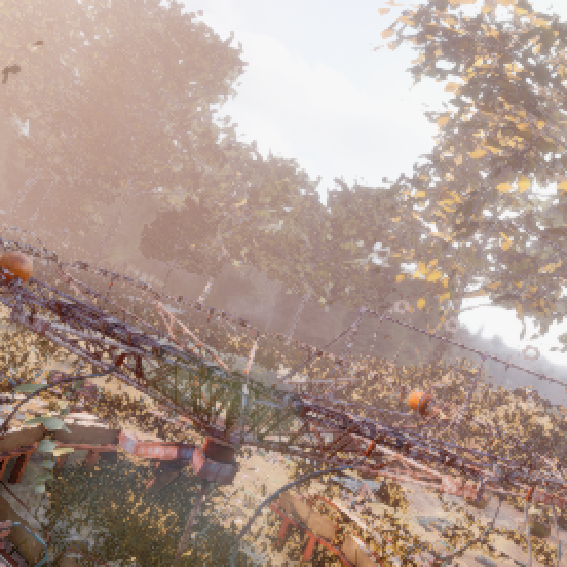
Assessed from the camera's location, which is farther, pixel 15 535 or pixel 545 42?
pixel 545 42

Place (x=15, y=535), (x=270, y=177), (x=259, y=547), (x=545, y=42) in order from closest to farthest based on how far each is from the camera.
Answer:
(x=15, y=535) → (x=259, y=547) → (x=545, y=42) → (x=270, y=177)

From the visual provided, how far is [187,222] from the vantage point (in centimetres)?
5324

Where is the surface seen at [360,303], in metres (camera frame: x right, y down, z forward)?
(7.81, 1.85, 67.30)

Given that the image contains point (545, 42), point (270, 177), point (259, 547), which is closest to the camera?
point (259, 547)

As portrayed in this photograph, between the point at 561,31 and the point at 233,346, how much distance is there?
74.0 ft

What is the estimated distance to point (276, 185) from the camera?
7560 cm

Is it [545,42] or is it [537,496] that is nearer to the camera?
[537,496]

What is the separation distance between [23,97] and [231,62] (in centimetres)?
2891

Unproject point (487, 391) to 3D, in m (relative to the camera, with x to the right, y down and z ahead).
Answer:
(12.77, 6.66, 41.61)

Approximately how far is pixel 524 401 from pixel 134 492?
116 feet

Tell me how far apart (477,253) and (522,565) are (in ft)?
128

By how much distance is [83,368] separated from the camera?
21.7m

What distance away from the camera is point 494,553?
70.1 feet

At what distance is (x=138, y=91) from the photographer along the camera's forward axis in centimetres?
6942

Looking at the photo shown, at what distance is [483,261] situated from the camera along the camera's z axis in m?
58.7

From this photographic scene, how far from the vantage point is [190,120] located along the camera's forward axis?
73.7 m

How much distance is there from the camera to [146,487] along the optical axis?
13.3 m

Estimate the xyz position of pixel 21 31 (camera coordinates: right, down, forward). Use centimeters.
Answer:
(-2708, -2610, 6661)

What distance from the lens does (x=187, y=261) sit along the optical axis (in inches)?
2222

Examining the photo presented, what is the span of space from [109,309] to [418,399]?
25.9 metres

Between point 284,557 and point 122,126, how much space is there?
5395 centimetres
